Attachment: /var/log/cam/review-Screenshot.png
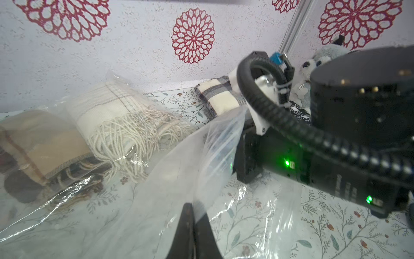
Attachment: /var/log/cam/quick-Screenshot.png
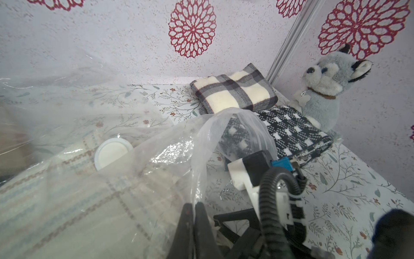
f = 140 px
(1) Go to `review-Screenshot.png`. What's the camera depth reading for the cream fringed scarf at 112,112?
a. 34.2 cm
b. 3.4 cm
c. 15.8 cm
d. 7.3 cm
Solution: a. 34.2 cm
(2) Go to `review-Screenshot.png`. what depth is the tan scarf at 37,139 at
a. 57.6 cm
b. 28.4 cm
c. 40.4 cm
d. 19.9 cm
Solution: b. 28.4 cm
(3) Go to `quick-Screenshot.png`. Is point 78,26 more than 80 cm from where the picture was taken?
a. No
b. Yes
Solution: a. No
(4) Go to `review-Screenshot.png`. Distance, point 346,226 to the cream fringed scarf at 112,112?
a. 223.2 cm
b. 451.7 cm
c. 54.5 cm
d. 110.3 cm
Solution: c. 54.5 cm
